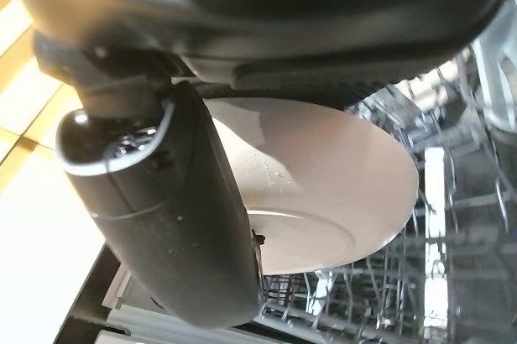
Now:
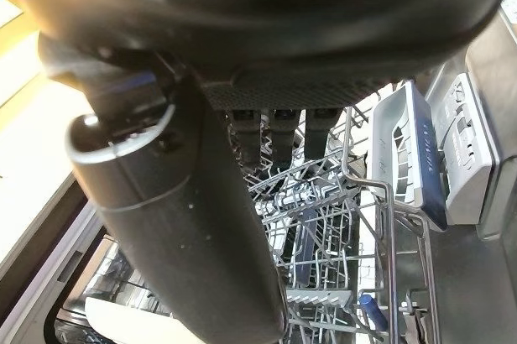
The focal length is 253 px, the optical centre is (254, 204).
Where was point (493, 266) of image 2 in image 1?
out of view
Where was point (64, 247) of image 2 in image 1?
hidden
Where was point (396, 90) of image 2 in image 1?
hidden
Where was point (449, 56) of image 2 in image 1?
on the gripper
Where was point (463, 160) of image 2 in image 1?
out of view
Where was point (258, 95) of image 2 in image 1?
on the gripper
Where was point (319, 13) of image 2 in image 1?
on the gripper
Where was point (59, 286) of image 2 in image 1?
hidden
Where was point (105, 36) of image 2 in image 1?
on the gripper
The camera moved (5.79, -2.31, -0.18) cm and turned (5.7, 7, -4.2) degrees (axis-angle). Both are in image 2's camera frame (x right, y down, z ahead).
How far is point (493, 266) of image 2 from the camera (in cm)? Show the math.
Same point in image 1: out of view, so can't triangulate
Depth ≈ 21.6 cm
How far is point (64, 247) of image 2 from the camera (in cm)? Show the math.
Same point in image 1: hidden, so can't triangulate
Depth ≈ 29.6 cm
